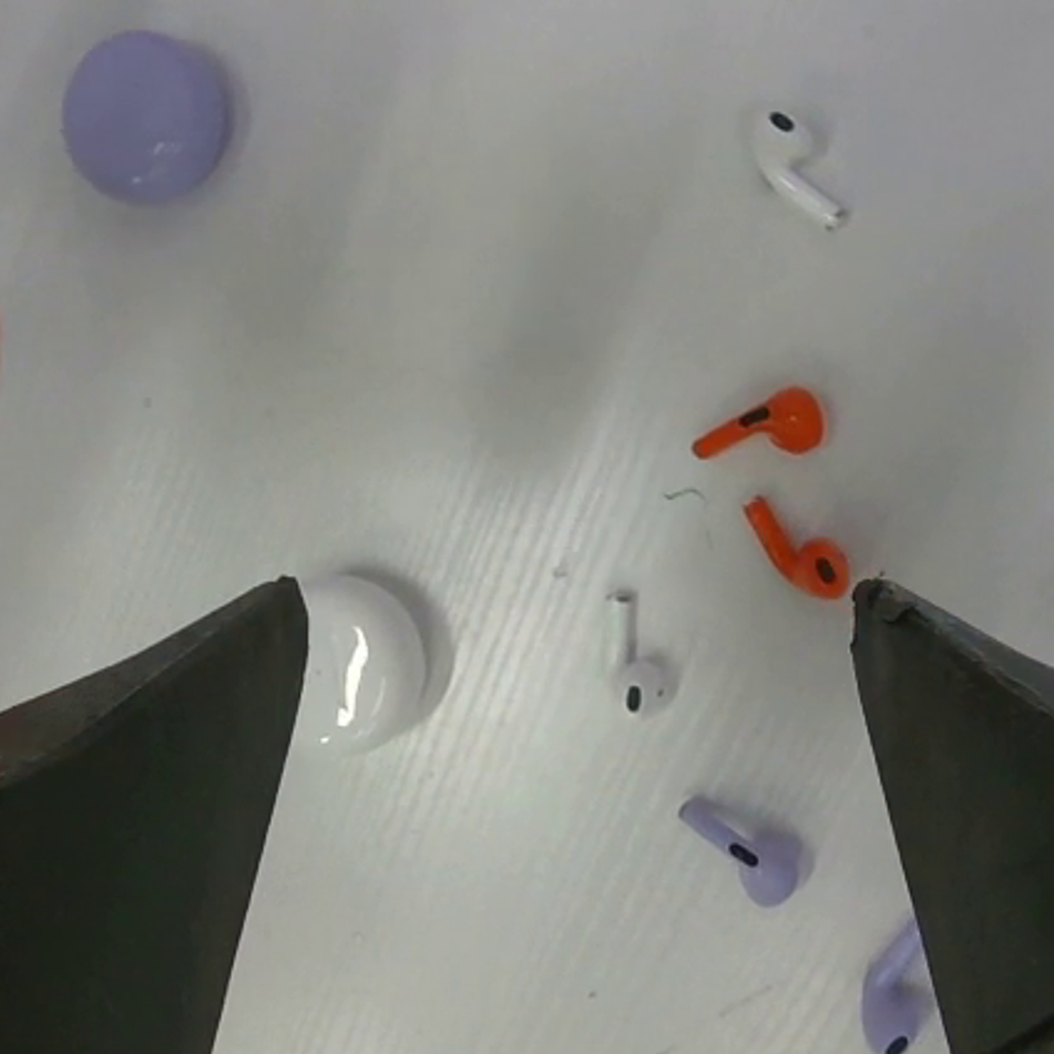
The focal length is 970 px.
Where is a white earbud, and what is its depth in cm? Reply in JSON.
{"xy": [627, 662], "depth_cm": 25.4}
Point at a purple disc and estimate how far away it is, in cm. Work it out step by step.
Position in the image: (150, 115)
Edges: (147, 31), (147, 205)
Apparent span = 205 - 31 = 174 px
Actual span ≈ 4.8 cm
Distance from the camera = focal length × actual span / apparent span = 970 × 4.8 / 174 = 26.8 cm
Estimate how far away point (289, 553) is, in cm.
28.2
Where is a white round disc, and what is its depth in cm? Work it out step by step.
Position in the image: (361, 655)
Edges: (360, 751), (365, 577)
Apparent span = √((365 - 360)² + (751 - 577)²) = 174 px
Actual span ≈ 4.9 cm
Distance from the camera = focal length × actual span / apparent span = 970 × 4.9 / 174 = 27.3 cm
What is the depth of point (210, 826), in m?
0.112
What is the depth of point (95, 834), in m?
0.086
